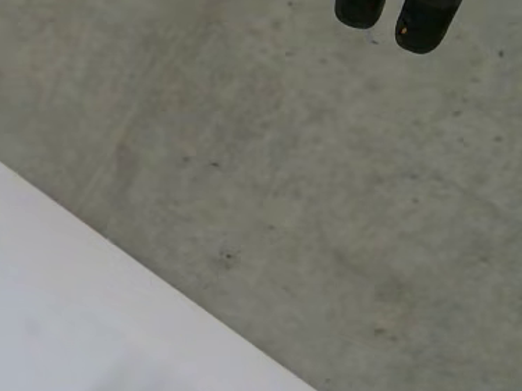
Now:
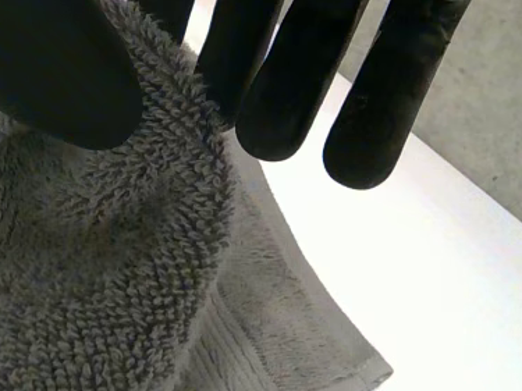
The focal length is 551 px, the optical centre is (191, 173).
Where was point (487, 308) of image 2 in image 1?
out of view
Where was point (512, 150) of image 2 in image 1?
[338, 355]
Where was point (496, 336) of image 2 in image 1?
out of view
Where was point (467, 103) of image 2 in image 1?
[294, 316]
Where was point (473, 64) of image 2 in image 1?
[293, 283]
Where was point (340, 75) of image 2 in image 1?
[184, 297]
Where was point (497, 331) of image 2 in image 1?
out of view
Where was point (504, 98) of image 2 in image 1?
[323, 310]
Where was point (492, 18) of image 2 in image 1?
[301, 245]
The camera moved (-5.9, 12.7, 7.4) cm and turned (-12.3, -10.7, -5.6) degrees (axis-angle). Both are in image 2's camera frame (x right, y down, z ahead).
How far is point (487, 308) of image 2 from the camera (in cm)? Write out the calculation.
Same point in image 1: out of view, so can't triangulate
Depth by eye ≈ 41.9 cm
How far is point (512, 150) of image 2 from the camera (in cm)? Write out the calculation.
Same point in image 1: (338, 355)
Lens distortion: small
Without the rotation = (338, 355) rotated by (12.3, 10.7, 5.6) degrees = (431, 257)
Disparity in y = 257 − 150 = 107 px
Pixels from centre = 257 − 173 = 84 px
Depth = (focal length × move down − pixels from centre × move ahead) ÷ disparity = (551 × 12.7 − 84 × 7.4) ÷ 107 = (6997.7 − 621.6) ÷ 107 = 6376.1 ÷ 107 = 59.6 cm
